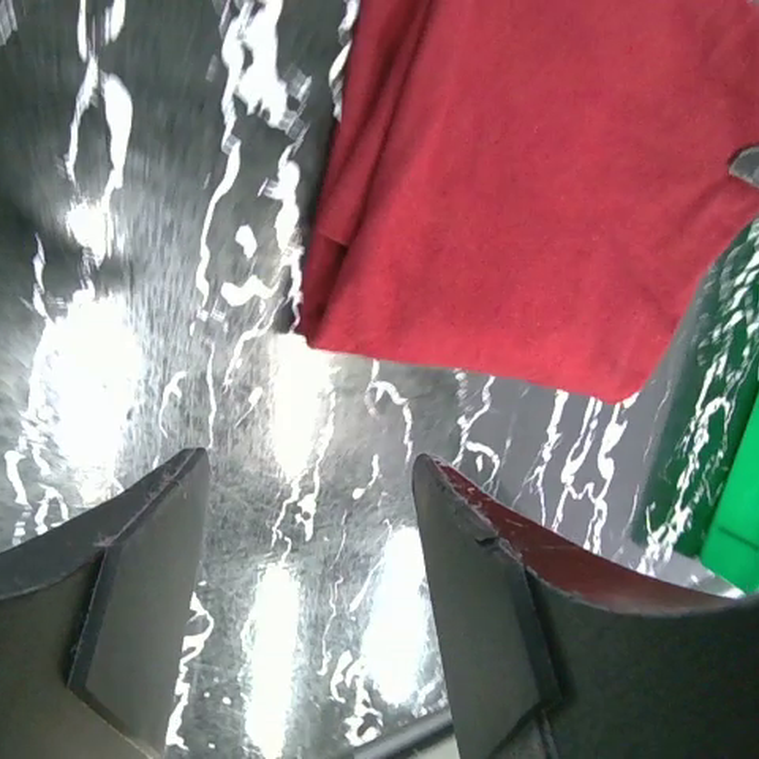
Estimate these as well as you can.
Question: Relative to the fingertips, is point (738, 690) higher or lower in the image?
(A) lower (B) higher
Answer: A

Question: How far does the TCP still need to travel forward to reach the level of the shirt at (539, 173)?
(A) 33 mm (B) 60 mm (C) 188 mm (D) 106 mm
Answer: C

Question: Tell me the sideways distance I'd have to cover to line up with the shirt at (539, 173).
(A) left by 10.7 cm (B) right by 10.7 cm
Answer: B

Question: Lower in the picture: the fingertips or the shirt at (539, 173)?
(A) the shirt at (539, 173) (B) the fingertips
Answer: B

